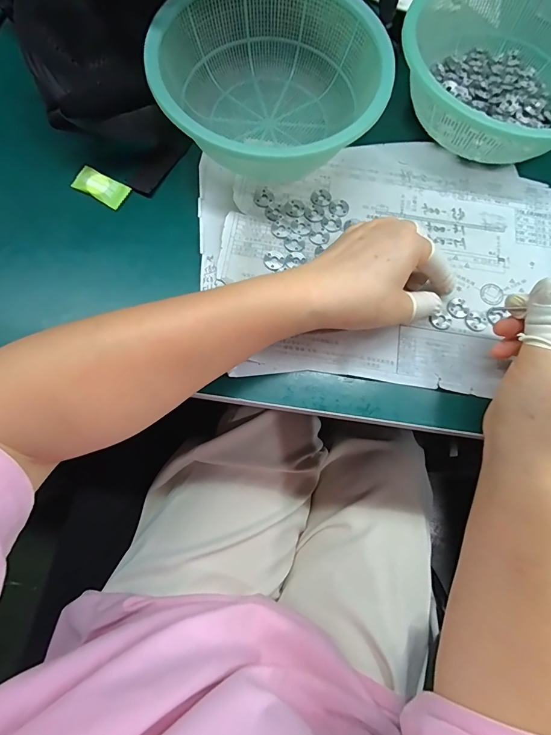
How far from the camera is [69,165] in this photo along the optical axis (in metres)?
0.320

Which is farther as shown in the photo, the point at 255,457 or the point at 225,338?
the point at 255,457

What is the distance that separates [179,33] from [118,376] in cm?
29.7

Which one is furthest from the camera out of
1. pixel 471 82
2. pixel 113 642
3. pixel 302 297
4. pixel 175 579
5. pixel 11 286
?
pixel 175 579

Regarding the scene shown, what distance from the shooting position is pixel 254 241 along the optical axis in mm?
310

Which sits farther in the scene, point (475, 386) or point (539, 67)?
point (539, 67)

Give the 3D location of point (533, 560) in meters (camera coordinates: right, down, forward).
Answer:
(0.161, 0.120, 0.229)

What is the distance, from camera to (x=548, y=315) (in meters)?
0.227

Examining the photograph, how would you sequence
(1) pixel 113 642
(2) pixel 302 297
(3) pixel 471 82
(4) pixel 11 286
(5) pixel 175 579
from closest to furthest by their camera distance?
1. (2) pixel 302 297
2. (1) pixel 113 642
3. (4) pixel 11 286
4. (3) pixel 471 82
5. (5) pixel 175 579

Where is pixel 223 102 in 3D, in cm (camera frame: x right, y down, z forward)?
(-4.9, -24.9, 34.7)

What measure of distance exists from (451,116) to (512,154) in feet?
0.208

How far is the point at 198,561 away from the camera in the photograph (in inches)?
16.10

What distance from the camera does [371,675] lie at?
1.253 feet

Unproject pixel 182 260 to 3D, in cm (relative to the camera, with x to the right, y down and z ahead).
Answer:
(-7.7, -8.8, 30.3)

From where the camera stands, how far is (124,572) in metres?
0.430

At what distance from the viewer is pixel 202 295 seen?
23.2 centimetres

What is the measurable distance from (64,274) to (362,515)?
1.326 feet

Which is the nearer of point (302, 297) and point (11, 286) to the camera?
point (302, 297)

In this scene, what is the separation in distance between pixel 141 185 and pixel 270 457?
1.024 ft

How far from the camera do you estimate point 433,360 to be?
0.943 feet

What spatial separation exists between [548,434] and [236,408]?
34.8 centimetres

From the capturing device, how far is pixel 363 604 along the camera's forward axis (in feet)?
1.325

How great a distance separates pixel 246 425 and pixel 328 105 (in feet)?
1.128
